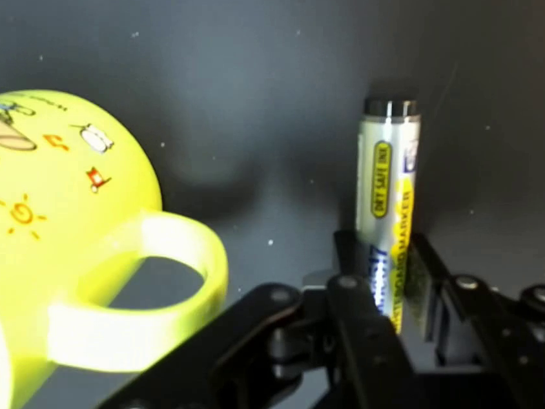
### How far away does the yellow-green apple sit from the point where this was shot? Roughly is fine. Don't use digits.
no yellow-green apple in this image

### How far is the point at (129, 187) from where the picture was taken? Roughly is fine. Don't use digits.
one hundred fifty-six millimetres

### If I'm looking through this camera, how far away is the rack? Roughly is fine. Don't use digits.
no rack in this image

